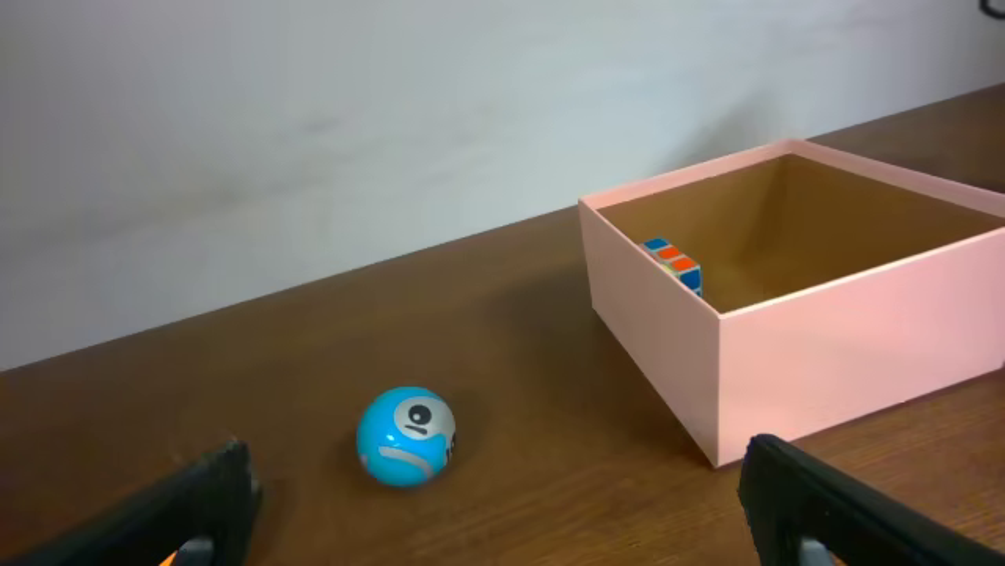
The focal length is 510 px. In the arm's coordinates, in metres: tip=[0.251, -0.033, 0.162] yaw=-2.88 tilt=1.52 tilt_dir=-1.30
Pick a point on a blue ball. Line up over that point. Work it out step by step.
Blue ball: pixel (405, 425)
Spot straight below the gripper: below the picture
Offset right in the picture ≈ -0.080 m
Offset up in the picture ≈ 0.146 m
Picture right, in the arm's axes = (cos(yaw), sin(yaw)) = (cos(-2.88), sin(-2.88)) = (-0.966, -0.259)
Picture up, in the arm's axes = (-sin(yaw), cos(yaw)) = (0.259, -0.966)
Move = offset right × picture right + offset up × picture up = -0.080 × (-0.966, -0.259) + 0.146 × (0.259, -0.966) = (0.115, -0.120) m
Goal = tip + move = (0.251, -0.033) + (0.115, -0.120) = (0.366, -0.153) m
Length of the move = √(0.115² + (-0.120)²) = 0.166 m
Lined up before the move (within 0.02 m)? 0.166 ≥ 0.02, so no
